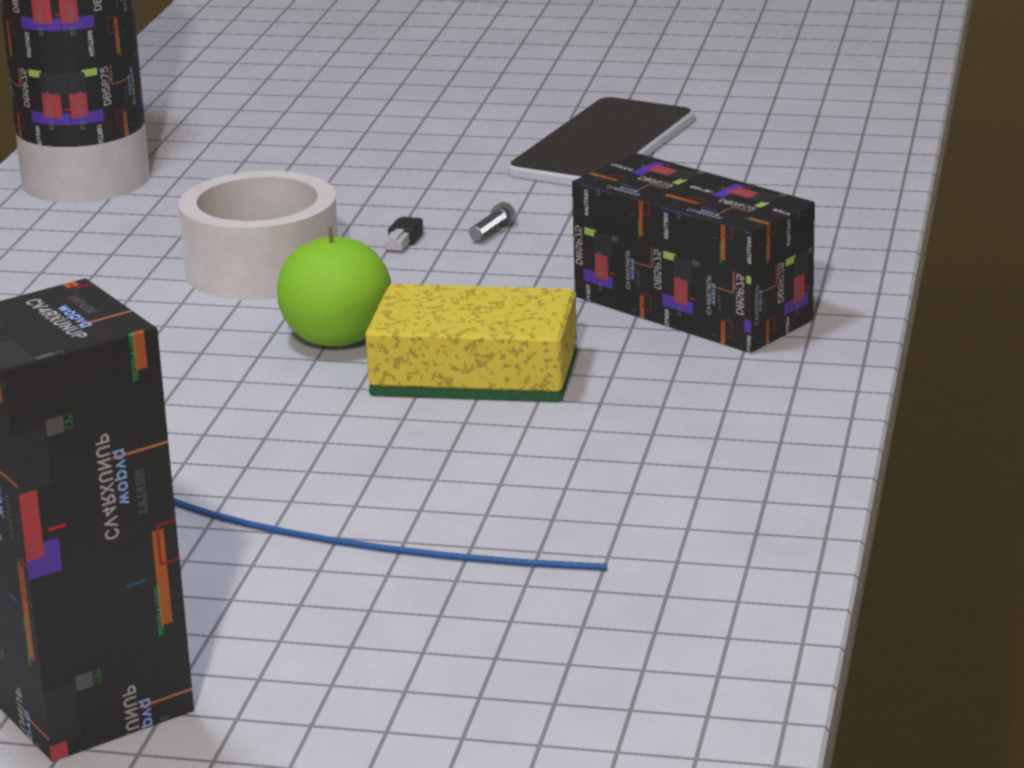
Question: the plug located at <403, 233> further than 4 metres from cam
Answer: no

Question: the sponge located at <472, 343> further than 2.2 metres from cam
Answer: no

Question: the box located at <694, 251> further than 3 metres from cam
Answer: no

Question: pixel <781, 471> further than 1 metre from cam
Answer: yes

